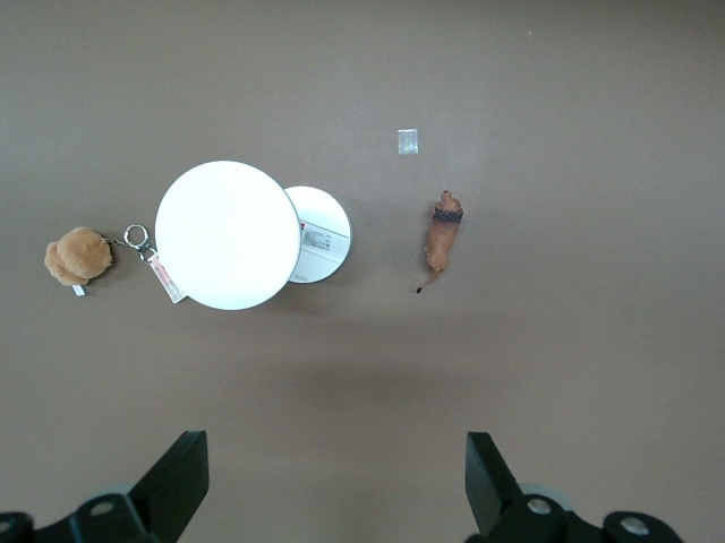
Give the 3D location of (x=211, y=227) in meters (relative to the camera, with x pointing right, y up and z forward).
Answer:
(-0.122, 0.038, 0.345)

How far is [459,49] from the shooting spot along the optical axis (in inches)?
20.78

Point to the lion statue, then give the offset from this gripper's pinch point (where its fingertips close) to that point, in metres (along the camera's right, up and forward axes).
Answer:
(443, 233), offset (0.100, 0.112, 0.343)

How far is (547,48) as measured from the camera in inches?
20.64

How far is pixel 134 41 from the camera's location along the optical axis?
1.768 ft

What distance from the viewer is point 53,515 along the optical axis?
2.062 ft

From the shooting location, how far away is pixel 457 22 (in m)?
0.52

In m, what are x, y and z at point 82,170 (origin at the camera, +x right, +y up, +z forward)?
(-0.367, 0.137, 0.562)

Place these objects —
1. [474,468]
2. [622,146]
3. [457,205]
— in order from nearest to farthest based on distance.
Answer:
[474,468], [457,205], [622,146]

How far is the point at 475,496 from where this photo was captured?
136 millimetres

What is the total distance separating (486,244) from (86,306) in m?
0.54

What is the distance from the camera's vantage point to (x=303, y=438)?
0.60 metres

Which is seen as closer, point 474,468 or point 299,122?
point 474,468

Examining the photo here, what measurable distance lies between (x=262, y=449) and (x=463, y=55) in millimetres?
576

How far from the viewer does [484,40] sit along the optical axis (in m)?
0.53

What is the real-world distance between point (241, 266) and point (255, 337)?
257mm

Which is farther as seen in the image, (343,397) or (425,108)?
(343,397)

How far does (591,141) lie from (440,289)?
0.26 m
